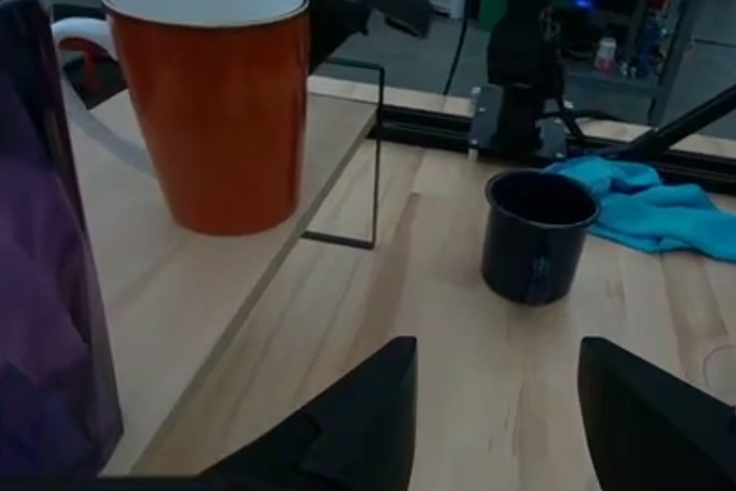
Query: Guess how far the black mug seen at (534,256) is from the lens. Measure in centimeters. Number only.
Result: 50.9
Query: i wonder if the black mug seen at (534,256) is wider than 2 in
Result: yes
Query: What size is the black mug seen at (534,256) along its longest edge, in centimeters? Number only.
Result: 12.6
